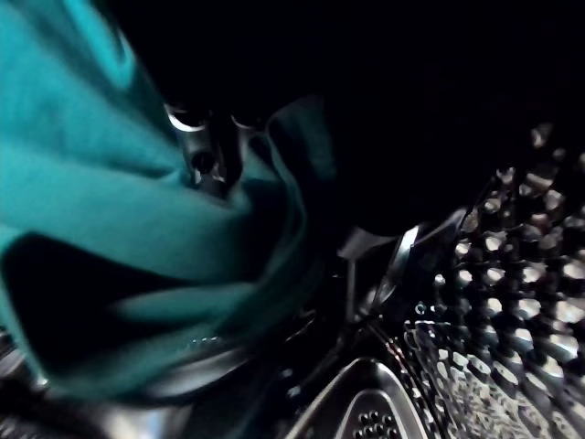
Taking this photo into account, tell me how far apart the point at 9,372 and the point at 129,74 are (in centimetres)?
17.0

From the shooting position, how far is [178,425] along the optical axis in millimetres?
115

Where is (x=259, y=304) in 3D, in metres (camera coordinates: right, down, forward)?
(-0.014, 0.024, 0.102)

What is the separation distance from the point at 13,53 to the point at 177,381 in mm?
105

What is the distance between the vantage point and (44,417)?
11.1 centimetres

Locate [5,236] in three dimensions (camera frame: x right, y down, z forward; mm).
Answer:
(-70, 0, 68)

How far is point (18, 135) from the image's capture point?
2.67 inches

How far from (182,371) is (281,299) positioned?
4.3 cm

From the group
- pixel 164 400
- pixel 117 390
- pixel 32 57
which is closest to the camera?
pixel 32 57

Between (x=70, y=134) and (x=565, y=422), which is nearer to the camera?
(x=70, y=134)

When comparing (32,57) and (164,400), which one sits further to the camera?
(164,400)

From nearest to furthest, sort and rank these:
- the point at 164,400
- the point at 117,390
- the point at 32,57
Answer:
the point at 32,57 → the point at 117,390 → the point at 164,400

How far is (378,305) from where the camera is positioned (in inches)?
4.71

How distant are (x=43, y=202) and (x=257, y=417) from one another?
10.7 cm

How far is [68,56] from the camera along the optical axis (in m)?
0.068

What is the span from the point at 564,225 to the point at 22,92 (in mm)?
148

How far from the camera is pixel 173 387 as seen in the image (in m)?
0.103

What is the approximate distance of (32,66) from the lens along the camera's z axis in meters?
0.066

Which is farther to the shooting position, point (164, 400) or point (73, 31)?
point (164, 400)

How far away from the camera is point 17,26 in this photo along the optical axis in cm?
6.3

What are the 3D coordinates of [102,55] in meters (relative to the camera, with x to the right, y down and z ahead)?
(-0.048, -0.044, 0.069)

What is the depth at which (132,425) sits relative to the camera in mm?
111
